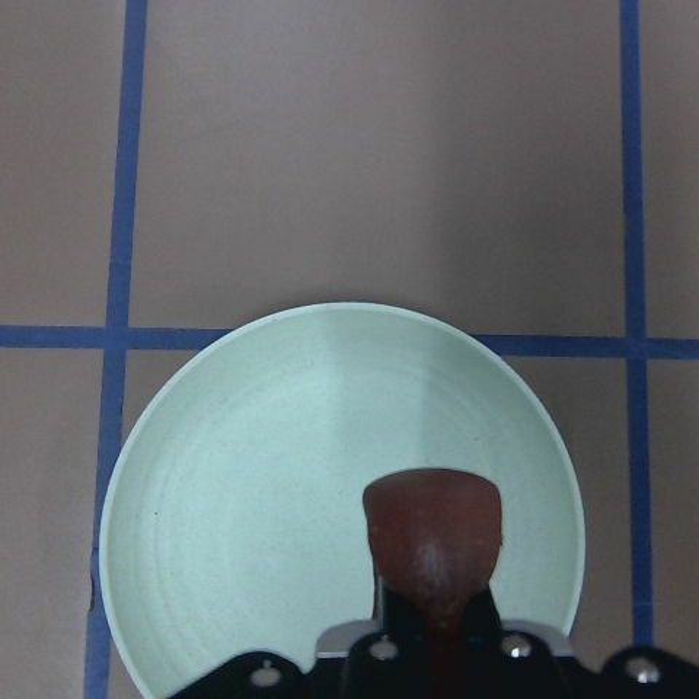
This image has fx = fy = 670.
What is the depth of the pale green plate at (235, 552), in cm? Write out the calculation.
Actual span ≈ 19.2 cm
Edge pixels: (101, 523), (564, 447)
Span in the image = √((564 - 101)² + (523 - 447)²) = 469 px
Distance = focal length · actual span / span in the image = 670 · 19.2 / 469 = 27.4 cm
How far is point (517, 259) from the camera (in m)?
0.319
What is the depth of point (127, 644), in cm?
26.7
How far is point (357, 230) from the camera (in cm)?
31.5
